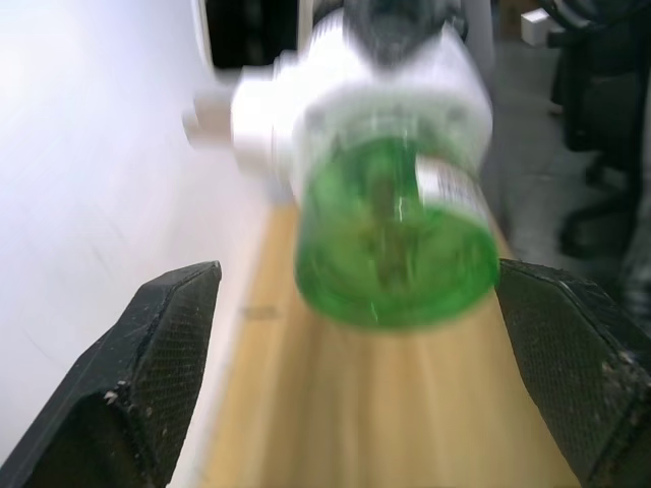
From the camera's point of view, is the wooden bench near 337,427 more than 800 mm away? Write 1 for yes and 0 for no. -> 0
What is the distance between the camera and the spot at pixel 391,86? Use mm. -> In this image, the depth of the spot at pixel 391,86 is roughly 98 mm.
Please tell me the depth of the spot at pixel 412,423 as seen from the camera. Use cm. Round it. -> The spot at pixel 412,423 appears at a camera distance of 33 cm.
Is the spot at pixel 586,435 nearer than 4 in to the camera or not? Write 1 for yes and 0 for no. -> 1
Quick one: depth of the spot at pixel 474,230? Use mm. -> Measured from the camera, the spot at pixel 474,230 is 90 mm away.
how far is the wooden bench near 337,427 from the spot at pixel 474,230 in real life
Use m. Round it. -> The real-world distance between the spot at pixel 474,230 and the wooden bench near 337,427 is approximately 0.31 m.
